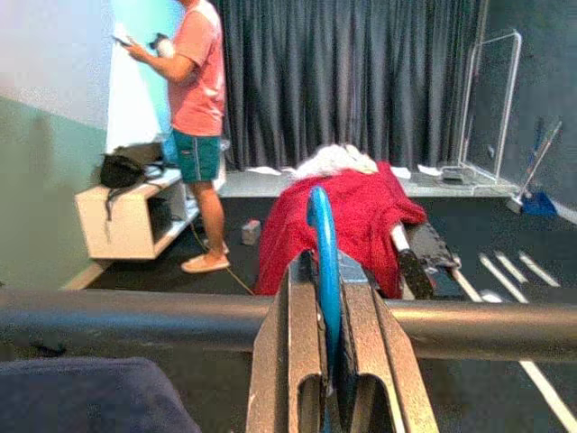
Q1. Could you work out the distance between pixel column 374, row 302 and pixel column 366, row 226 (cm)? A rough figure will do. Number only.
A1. 111

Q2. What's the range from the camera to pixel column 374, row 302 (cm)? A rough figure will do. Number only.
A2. 8

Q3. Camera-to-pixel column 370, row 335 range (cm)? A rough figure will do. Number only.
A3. 7

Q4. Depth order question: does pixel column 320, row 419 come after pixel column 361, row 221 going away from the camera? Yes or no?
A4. No.

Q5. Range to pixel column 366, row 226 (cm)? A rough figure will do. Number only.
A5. 117

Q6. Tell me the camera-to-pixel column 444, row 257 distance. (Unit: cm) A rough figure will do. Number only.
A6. 113

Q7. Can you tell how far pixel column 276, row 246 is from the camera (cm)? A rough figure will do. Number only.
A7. 121

